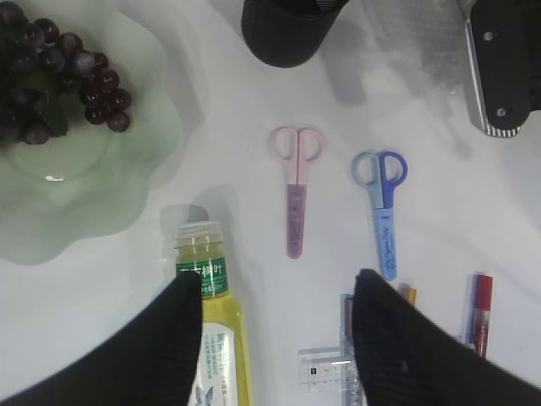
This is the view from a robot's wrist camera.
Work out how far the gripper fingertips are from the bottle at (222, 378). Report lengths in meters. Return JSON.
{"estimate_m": 0.222}
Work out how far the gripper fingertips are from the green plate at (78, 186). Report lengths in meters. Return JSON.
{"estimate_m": 0.296}
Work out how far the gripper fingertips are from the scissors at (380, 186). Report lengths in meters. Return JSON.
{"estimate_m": 0.300}
